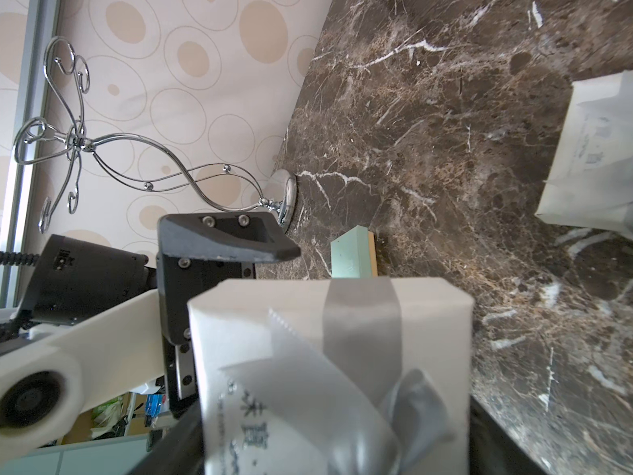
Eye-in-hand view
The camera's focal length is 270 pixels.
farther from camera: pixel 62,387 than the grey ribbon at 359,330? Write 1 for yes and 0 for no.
1
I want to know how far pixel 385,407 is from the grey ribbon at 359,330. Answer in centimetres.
1.7 centimetres.
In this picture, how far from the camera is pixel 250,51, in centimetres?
59.4 centimetres.
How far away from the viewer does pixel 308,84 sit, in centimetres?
56.8 centimetres.
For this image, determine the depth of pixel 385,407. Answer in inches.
2.4 inches.
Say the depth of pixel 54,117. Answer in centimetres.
51.6 centimetres.
